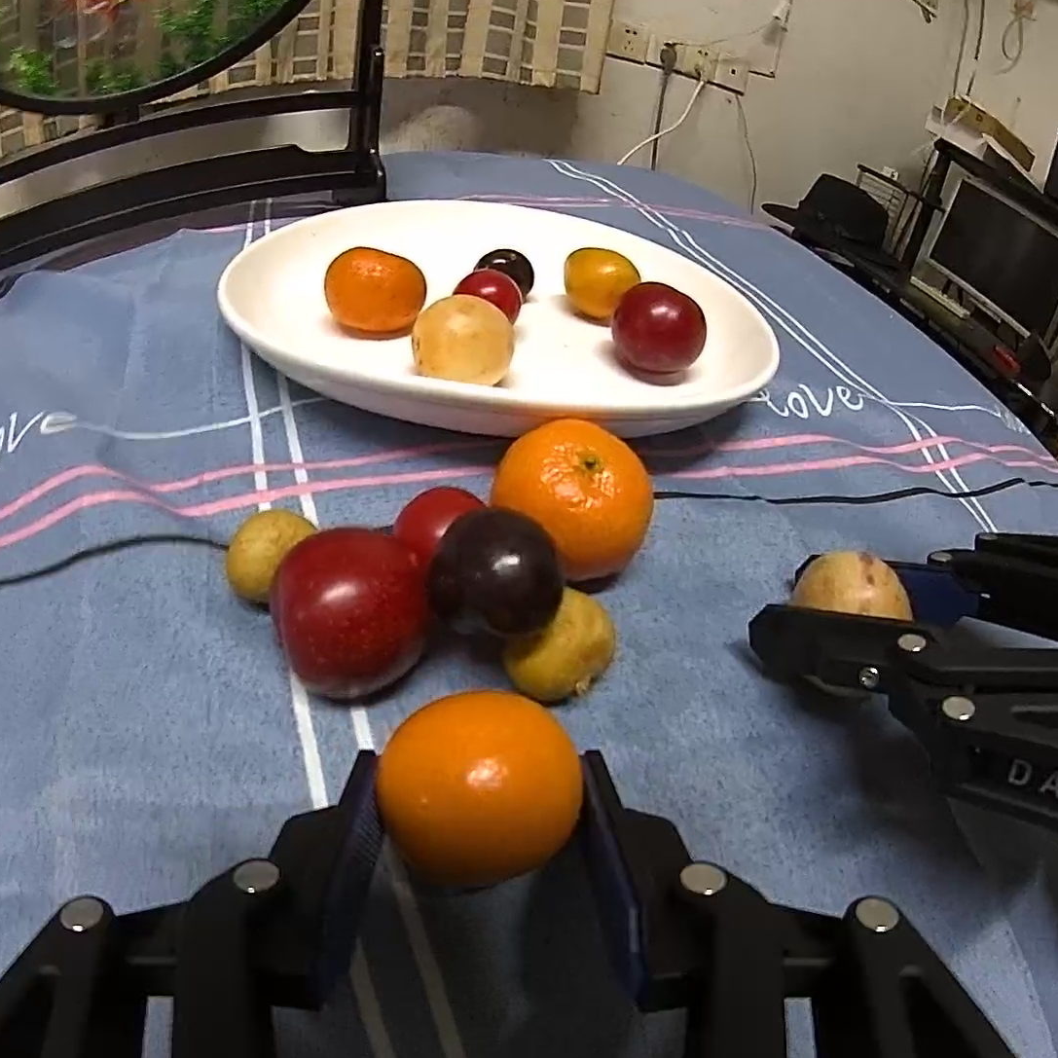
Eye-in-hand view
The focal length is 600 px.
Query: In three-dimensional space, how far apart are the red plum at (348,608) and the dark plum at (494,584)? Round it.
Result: around 3 centimetres
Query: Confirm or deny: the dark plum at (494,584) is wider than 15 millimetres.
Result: yes
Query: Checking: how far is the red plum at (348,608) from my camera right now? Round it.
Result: around 12 centimetres
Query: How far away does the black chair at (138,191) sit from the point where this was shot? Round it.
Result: around 30 centimetres
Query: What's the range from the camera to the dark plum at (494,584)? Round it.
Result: around 12 centimetres
